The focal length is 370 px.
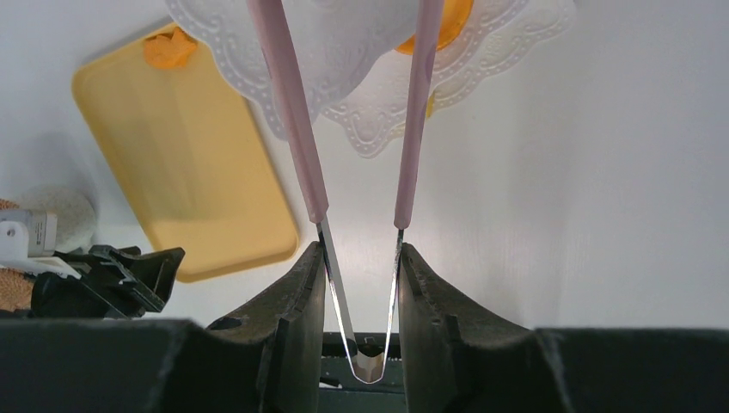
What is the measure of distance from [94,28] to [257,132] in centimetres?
23.1

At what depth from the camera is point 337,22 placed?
0.156 meters

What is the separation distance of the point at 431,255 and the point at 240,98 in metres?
0.297

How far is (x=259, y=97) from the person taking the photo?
0.165 metres

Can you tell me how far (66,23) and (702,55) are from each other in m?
0.689

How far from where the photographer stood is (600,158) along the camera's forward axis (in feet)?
1.267

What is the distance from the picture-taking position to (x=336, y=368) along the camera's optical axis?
1.772ft

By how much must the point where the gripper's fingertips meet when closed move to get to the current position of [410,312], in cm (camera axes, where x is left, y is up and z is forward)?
(-1.2, -0.9, -5.9)

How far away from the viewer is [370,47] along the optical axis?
0.150 m

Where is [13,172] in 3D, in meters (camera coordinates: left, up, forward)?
(0.518, 0.050, 0.536)

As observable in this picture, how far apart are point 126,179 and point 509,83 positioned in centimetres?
49.9

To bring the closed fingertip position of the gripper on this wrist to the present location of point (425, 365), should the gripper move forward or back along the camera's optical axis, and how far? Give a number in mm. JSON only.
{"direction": "back", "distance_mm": 81}

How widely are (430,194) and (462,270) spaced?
4.19 inches

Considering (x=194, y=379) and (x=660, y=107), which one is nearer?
(x=194, y=379)

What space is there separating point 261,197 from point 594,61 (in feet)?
1.302

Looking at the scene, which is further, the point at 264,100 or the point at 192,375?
the point at 264,100

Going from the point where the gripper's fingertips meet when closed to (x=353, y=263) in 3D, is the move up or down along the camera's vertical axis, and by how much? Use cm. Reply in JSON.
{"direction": "down", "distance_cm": 5.7}

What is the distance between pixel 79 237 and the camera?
49.9cm

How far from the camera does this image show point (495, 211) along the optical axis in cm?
42.5

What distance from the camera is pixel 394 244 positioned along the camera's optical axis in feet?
1.517

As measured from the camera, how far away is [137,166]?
0.493m

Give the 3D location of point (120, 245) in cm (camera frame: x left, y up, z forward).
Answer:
(36.7, -5.8, 54.5)

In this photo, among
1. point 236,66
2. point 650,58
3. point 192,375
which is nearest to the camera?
point 192,375

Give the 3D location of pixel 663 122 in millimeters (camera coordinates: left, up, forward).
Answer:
(-294, 84, 365)

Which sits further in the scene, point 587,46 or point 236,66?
point 587,46

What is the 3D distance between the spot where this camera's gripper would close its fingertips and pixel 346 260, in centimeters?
33.9

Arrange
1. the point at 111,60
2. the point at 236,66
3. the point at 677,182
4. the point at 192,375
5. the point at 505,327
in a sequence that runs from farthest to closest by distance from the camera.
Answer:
the point at 111,60 → the point at 677,182 → the point at 236,66 → the point at 505,327 → the point at 192,375
